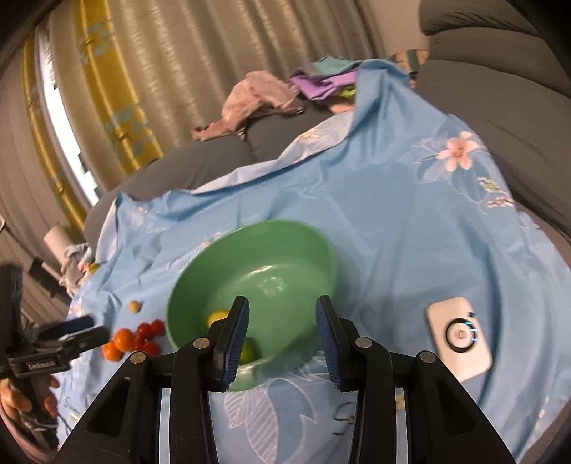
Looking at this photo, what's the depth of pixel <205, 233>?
From the lens, pixel <205, 233> is about 0.51 m away.
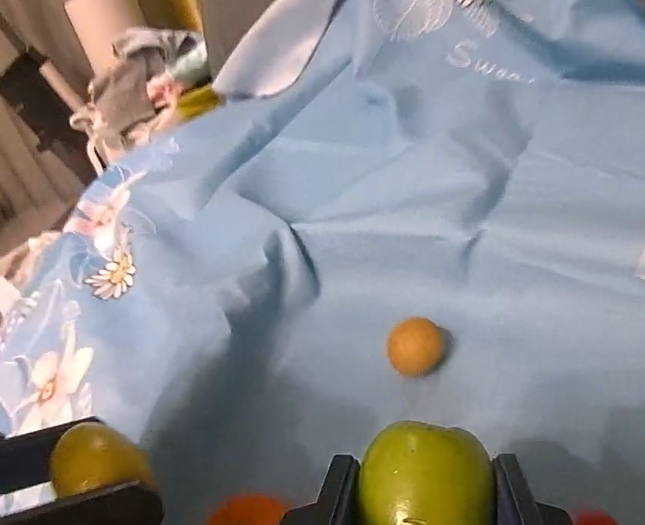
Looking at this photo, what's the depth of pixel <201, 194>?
From the lens, pixel <201, 194> is about 0.40 m away.
